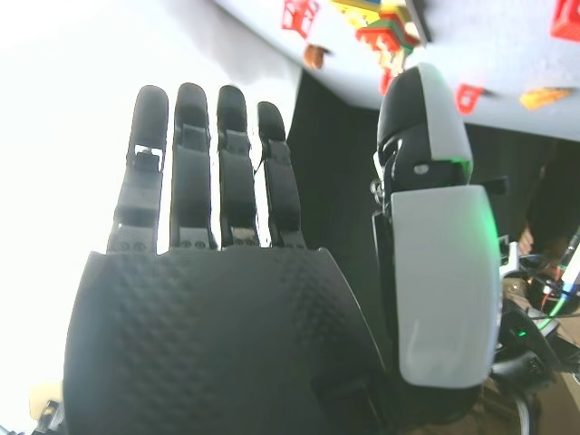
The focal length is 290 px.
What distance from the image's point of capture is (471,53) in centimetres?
37.9

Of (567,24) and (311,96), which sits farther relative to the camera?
(311,96)

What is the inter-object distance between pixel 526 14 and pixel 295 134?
0.469 meters

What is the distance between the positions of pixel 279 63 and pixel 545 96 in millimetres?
469

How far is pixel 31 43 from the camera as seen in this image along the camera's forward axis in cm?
29.7

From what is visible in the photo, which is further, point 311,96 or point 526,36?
point 311,96

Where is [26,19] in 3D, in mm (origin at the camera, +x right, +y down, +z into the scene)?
(-285, -221, 288)

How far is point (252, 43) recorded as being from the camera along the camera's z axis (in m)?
0.526

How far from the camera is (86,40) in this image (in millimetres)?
336

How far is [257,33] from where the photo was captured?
20.58 inches

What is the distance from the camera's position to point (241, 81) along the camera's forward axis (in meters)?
0.531

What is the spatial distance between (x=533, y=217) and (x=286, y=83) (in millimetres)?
1117

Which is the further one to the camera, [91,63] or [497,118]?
[497,118]

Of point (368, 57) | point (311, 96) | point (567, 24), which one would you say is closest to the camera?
point (567, 24)

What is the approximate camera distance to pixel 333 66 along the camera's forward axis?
0.574 m

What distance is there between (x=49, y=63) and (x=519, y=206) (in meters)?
1.229

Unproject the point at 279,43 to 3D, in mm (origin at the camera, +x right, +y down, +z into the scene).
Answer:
(-26, -351, 544)

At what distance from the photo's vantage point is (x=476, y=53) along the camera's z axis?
1.243ft

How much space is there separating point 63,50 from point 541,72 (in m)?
0.617

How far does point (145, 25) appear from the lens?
15.14 inches

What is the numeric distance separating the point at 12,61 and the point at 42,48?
34 mm

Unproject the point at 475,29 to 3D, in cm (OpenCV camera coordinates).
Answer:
(21.5, -23.2, 32.5)

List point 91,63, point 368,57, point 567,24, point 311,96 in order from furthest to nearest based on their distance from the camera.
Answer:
point 311,96 → point 368,57 → point 91,63 → point 567,24
